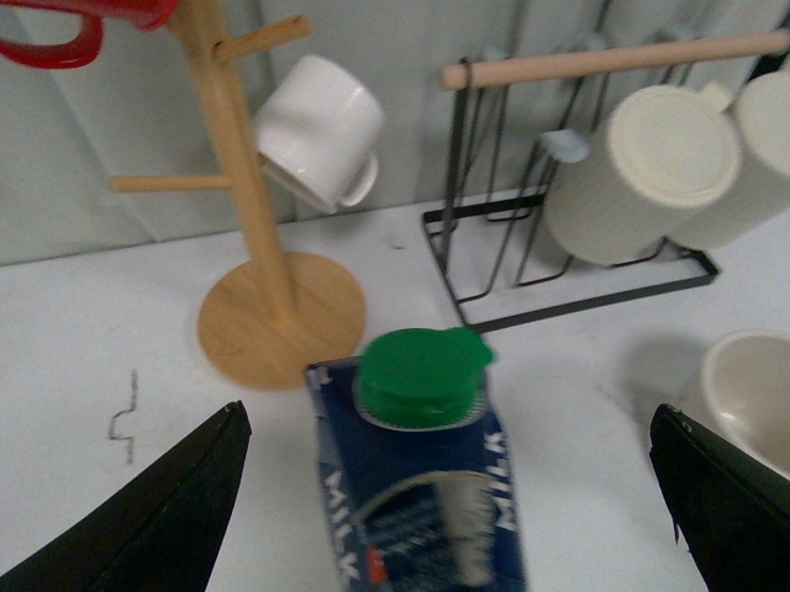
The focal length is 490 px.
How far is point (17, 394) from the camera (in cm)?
34.1
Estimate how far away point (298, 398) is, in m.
0.341
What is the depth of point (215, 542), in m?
0.087
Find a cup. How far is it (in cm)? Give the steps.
Location: (319, 123)
Edge pixels: (286, 187), (363, 85)
Apparent span = sqrt((363 - 286)^2 + (187 - 85)^2) = 128 px
Physical span: about 7.4 cm
Depth = focal length * physical span / apparent span = 490 * 7.4 / 128 = 28.3 cm
